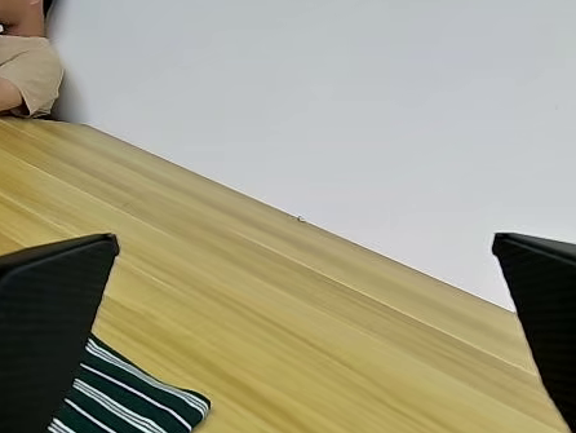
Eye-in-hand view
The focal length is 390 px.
Relative to the camera, point <76, 206> sits at a depth of 0.598 m.
Looking through the camera, point <372, 345> is about 0.470 m away.
From the viewpoint of this photo, point <362, 30> is 0.765 m away.
The camera is separated from point <526, 129> by 0.672 m.
Comparing point <329, 294> with point <505, 34>, the object at greater depth is point <505, 34>.
Point <568, 47> appears at a camera distance of 0.634 m.
The Euclidean distance from point <372, 345> to point <362, 30> measures 0.604 m.
The Euclidean distance from point <505, 34> to point <76, 206> measures 0.764 m.
